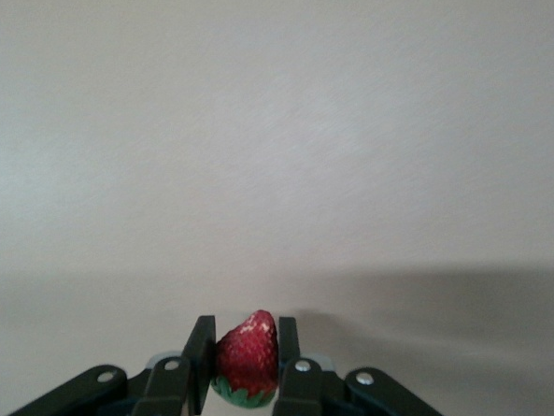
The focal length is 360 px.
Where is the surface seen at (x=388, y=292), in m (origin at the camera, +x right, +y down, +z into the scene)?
(0.055, 0.041, 0.179)

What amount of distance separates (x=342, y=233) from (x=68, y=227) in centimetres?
18.1

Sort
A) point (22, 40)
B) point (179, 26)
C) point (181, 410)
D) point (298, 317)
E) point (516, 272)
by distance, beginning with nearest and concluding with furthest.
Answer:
1. point (181, 410)
2. point (516, 272)
3. point (298, 317)
4. point (179, 26)
5. point (22, 40)

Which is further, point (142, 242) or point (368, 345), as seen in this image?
point (142, 242)

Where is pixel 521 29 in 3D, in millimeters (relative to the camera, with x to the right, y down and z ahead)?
(109, -80, 161)

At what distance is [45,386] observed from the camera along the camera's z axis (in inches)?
9.67

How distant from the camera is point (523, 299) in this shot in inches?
6.35

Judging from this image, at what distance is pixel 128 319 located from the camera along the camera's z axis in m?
0.23

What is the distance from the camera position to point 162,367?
11.6cm

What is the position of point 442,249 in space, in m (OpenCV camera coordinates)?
(0.078, 0.019, 0.171)

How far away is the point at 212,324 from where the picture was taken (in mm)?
151

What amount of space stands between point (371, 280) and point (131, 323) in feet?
0.49

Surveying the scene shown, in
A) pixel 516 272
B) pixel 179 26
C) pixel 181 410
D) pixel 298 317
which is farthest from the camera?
pixel 179 26

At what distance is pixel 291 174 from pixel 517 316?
0.12m

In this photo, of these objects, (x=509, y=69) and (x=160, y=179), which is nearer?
(x=509, y=69)

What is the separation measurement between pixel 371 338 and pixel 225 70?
16.5cm

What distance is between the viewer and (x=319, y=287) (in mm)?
189

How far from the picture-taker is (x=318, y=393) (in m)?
0.10

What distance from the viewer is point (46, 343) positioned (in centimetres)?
24.5

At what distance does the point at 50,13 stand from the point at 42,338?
0.736 feet

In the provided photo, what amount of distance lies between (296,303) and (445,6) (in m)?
0.16

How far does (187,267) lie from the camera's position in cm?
21.2
